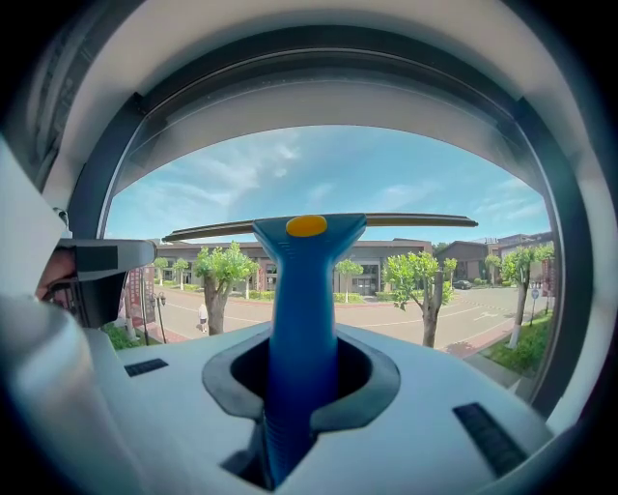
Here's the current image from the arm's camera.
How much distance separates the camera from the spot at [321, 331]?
73 mm
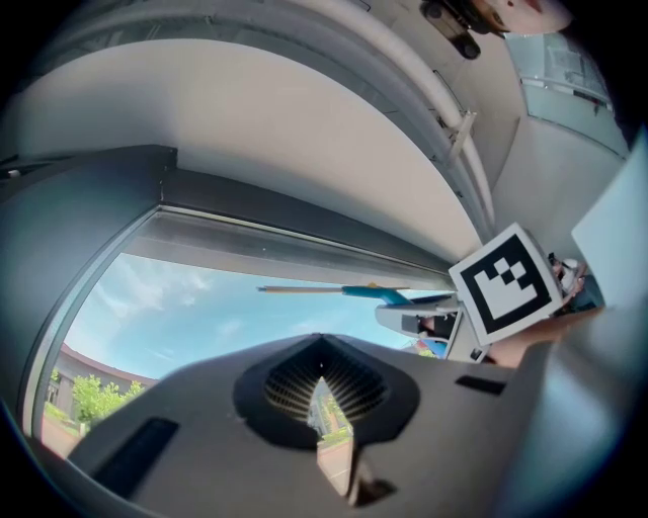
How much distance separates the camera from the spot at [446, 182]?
460 mm
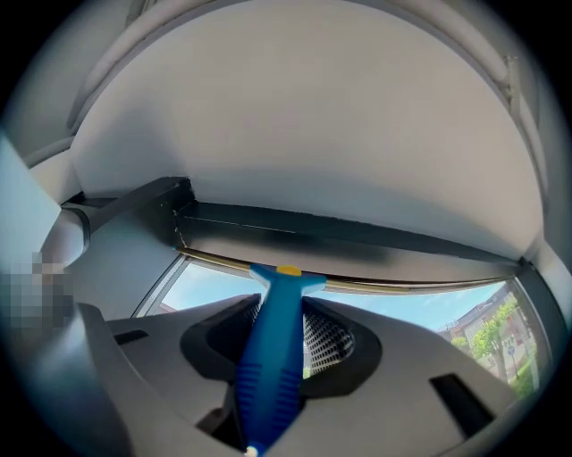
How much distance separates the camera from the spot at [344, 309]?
71 mm
